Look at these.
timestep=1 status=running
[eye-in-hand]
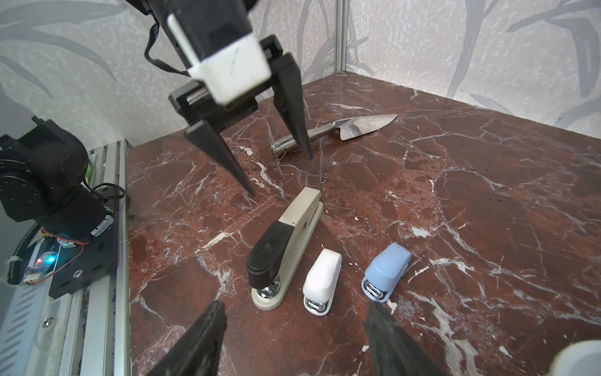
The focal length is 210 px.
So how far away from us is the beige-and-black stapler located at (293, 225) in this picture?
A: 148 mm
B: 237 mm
B
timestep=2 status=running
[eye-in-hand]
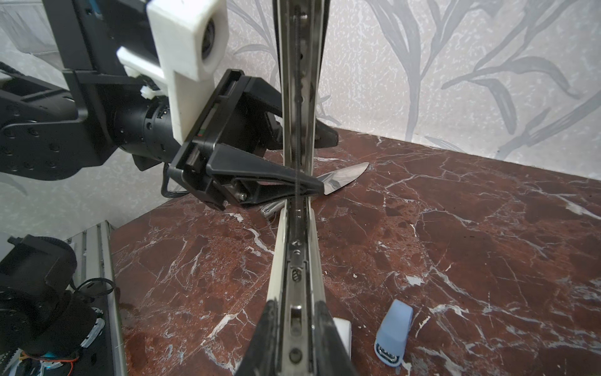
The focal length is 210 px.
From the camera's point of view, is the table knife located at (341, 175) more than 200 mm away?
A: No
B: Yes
B
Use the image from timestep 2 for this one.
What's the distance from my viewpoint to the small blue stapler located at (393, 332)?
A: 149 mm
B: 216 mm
B
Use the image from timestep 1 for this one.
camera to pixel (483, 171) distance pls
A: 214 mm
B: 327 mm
B
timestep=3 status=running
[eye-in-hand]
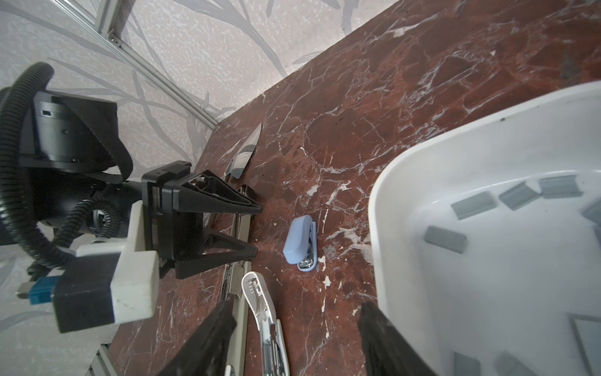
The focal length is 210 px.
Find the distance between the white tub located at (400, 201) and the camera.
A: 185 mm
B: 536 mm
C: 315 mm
A
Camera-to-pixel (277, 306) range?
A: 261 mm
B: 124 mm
A
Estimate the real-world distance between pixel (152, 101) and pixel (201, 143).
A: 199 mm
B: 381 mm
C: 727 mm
A
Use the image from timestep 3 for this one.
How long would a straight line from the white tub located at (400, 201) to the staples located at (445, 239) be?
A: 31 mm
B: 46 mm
B
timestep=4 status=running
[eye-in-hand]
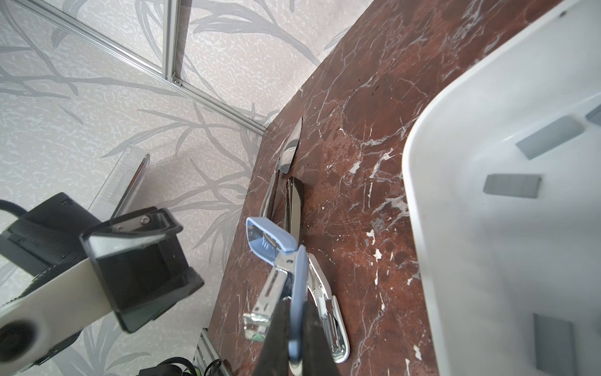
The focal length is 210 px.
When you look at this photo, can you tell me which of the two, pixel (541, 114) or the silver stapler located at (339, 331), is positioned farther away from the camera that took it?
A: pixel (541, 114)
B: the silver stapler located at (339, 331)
B
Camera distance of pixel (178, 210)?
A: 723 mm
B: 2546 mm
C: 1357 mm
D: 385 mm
A
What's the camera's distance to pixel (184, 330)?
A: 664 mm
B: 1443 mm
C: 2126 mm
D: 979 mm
A
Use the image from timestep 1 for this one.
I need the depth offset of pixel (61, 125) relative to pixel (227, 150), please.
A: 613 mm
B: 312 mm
B
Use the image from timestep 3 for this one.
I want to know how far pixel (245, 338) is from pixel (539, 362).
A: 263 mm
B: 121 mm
A
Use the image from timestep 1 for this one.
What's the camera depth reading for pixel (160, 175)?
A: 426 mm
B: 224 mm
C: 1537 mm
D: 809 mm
A
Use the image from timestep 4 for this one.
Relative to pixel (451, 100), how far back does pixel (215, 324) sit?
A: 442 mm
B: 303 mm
A
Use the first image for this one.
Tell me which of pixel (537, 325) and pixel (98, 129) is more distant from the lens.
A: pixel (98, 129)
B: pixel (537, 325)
A
